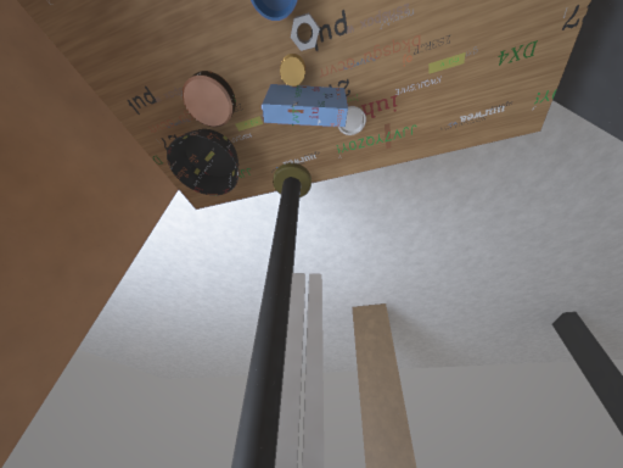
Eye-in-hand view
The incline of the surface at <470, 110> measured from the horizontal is 0°.
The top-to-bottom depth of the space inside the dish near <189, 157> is 2.1 inches.
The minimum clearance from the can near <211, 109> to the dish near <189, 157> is 0.5 inches.
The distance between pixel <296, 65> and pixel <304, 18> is 2.3 inches.
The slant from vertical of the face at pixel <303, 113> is 89°.
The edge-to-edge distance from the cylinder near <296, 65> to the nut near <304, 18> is 0.4 inches.
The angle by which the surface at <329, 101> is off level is 89°.
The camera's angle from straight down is 48°.
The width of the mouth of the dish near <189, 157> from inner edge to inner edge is 5.4 inches.
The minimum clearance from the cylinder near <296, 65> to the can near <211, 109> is 3.7 inches.
